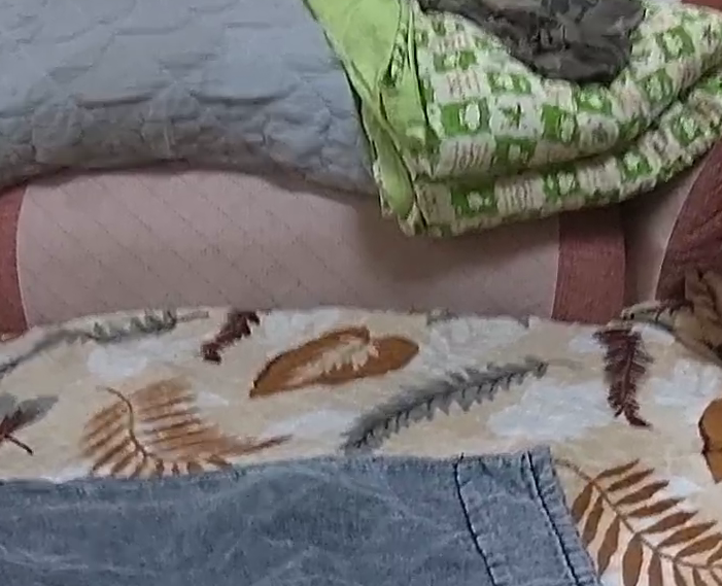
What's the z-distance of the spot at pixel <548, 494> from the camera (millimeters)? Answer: Approx. 402 millimeters.
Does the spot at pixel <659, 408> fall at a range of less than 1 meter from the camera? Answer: Yep.
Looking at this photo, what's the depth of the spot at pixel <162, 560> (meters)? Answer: Approx. 0.344 meters.
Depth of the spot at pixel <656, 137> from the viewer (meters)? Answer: Approx. 0.647 meters.
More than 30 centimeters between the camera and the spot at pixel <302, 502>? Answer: Yep.
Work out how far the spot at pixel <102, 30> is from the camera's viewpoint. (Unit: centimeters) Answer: Approx. 70.6 centimeters.
